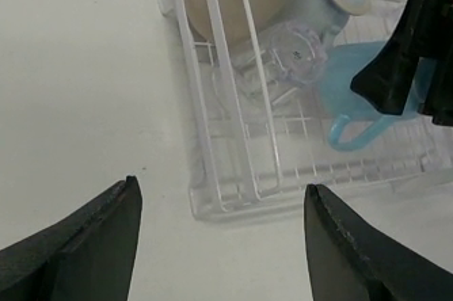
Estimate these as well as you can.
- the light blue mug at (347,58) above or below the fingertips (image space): above
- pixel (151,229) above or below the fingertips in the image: below
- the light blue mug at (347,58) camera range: 54 cm
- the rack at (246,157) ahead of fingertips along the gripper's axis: 19 cm
